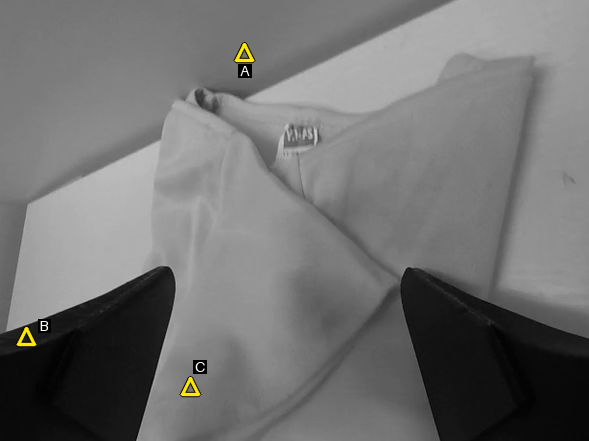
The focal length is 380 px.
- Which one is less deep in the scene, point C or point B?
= point B
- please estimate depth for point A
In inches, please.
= 8.3
